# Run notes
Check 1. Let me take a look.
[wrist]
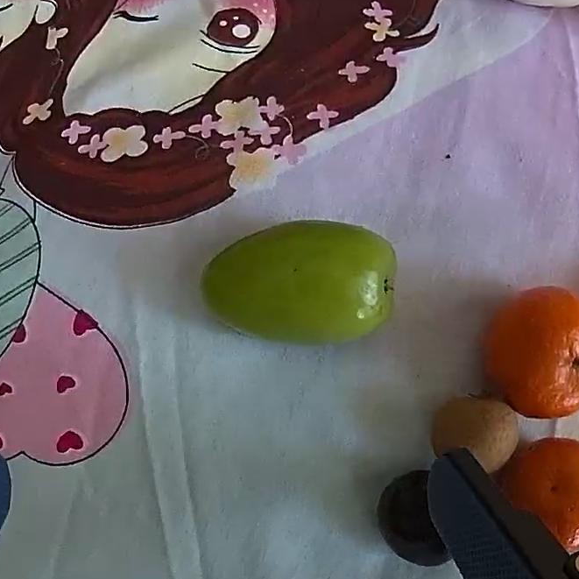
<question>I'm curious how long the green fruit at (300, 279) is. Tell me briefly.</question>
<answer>About 5.5 cm.</answer>
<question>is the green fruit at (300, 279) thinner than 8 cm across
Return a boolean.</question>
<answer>True</answer>
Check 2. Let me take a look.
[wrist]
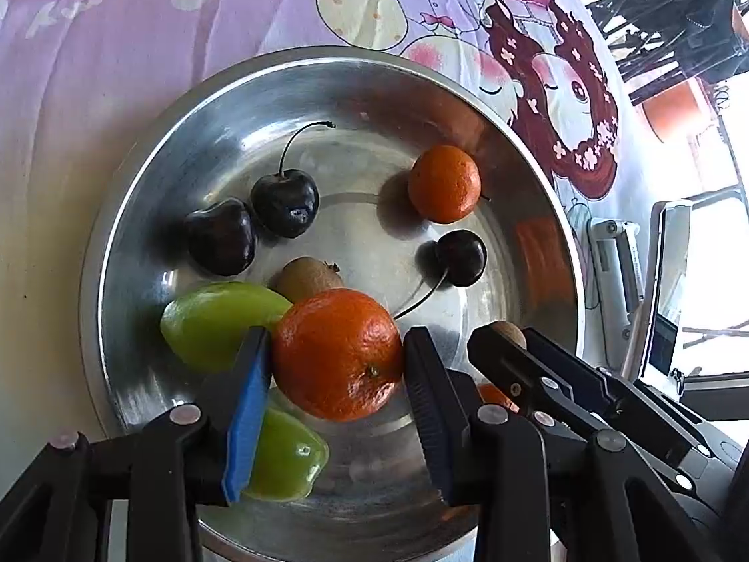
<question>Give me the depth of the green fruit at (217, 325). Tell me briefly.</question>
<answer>About 13.0 cm.</answer>
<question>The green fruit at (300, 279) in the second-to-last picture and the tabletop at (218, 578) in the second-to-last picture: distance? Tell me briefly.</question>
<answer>Just about 9.4 cm.</answer>
